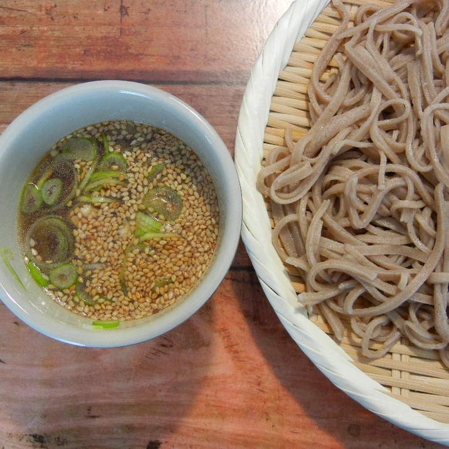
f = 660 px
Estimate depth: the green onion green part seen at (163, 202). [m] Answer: about 0.23 metres
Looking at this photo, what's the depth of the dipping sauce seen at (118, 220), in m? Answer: about 0.23 metres
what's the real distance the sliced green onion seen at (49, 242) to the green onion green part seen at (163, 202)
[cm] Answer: about 4 centimetres
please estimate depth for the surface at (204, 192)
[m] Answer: about 0.23 metres
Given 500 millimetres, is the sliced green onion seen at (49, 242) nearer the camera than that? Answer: yes
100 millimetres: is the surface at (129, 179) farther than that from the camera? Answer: yes
